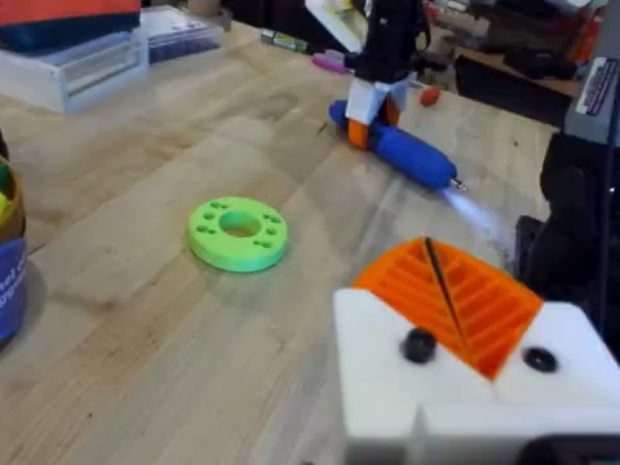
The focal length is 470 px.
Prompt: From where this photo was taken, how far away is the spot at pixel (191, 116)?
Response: 23.9 in

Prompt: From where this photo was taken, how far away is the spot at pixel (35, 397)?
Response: 11.0 in

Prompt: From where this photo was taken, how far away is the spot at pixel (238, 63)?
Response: 31.1 in

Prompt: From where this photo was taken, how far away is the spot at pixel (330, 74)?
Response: 33.3 in

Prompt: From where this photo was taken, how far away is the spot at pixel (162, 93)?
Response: 25.3 in

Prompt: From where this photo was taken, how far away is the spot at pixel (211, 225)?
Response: 16.2 in

